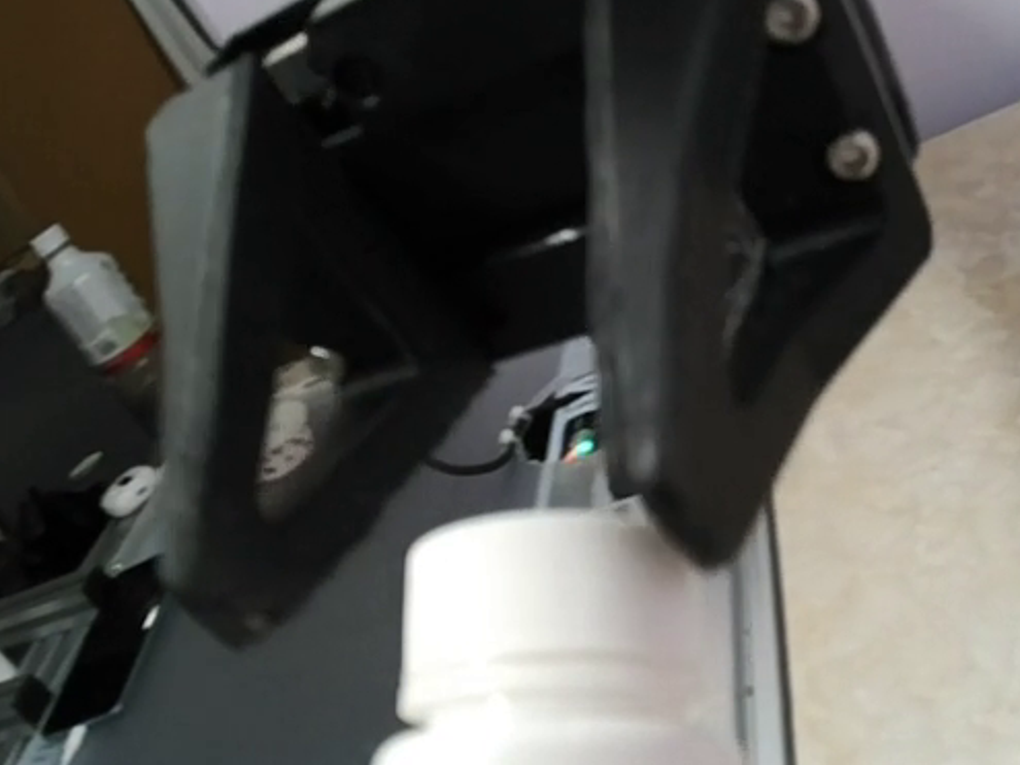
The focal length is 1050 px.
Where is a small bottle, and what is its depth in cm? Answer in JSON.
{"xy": [555, 671], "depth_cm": 8.1}
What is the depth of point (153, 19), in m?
0.728
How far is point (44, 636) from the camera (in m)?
0.726
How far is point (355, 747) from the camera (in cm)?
47.1
